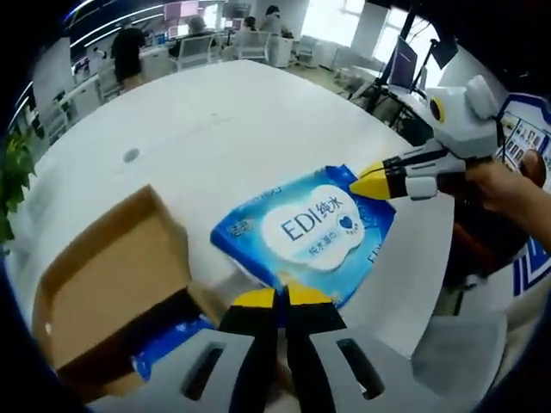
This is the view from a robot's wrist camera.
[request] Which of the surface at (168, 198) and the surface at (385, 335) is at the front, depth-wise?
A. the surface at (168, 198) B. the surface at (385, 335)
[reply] B.
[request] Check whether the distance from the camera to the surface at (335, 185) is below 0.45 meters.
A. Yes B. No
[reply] A.
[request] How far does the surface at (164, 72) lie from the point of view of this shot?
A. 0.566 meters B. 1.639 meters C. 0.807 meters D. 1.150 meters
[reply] B.
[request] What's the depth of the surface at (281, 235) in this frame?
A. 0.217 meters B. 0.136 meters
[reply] B.
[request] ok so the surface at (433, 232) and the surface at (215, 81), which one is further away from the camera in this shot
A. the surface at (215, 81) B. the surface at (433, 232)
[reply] A.
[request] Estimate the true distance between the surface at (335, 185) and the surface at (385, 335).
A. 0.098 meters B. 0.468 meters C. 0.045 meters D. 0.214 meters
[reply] D.
